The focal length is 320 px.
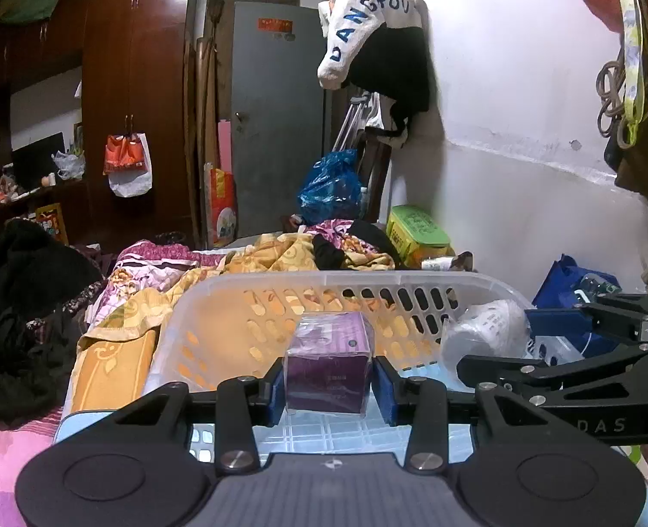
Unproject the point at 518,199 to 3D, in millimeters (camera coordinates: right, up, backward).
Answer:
(575, 204, -821)

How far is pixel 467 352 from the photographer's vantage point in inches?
6.41

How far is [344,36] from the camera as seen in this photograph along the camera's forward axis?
905mm

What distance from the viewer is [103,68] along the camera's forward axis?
4.965ft

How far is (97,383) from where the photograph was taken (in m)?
0.571

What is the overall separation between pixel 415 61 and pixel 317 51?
151.9cm

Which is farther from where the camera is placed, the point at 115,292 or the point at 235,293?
the point at 115,292

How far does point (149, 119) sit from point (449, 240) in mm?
2000

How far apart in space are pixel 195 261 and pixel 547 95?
127.0cm

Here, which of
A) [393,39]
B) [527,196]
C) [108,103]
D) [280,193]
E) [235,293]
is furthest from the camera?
[280,193]

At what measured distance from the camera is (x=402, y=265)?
113.7 centimetres

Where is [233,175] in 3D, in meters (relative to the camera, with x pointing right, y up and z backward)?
(-0.717, 0.707, -2.424)

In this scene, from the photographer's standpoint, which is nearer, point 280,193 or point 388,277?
point 388,277

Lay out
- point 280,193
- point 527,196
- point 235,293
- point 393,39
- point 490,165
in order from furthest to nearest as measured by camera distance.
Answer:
1. point 280,193
2. point 393,39
3. point 490,165
4. point 527,196
5. point 235,293

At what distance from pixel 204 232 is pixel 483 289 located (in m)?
2.388

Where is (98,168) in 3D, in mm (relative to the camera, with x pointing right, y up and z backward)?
(-1600, 712, -1809)

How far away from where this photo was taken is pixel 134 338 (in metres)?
0.704

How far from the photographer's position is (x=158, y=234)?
2146 millimetres

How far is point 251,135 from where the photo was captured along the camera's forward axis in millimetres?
2363

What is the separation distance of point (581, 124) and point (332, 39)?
853 millimetres

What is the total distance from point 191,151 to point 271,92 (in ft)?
2.527

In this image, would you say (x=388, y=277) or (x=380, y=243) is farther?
(x=380, y=243)

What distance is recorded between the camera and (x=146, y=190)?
192.6 centimetres
